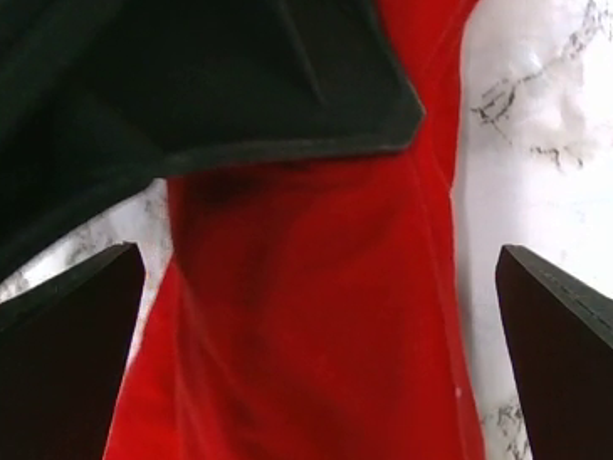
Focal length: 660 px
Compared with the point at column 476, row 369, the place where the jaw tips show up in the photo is higher.
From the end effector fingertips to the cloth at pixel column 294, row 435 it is 0.037 metres.
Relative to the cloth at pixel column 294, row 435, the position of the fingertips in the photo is higher.
